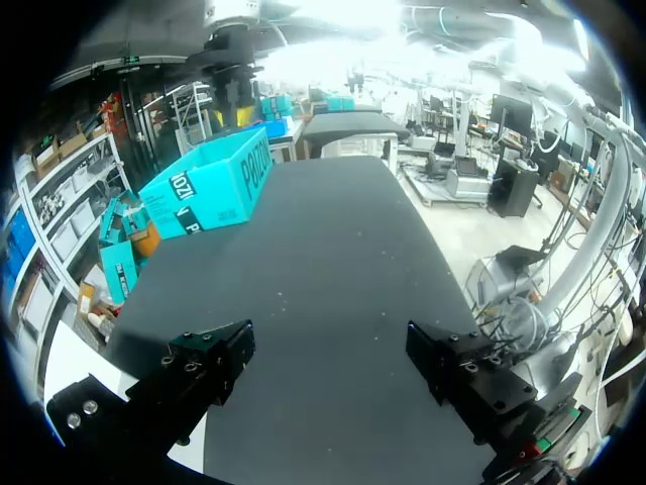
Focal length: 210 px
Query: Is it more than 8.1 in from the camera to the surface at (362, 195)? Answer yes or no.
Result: yes
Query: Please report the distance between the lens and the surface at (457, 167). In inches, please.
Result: approx. 61.3 in
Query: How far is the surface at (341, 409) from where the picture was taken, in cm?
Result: approx. 18.6 cm
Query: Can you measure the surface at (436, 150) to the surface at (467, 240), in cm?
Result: approx. 119.6 cm
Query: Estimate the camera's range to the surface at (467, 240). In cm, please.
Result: approx. 140.6 cm
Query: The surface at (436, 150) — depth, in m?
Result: approx. 1.981 m
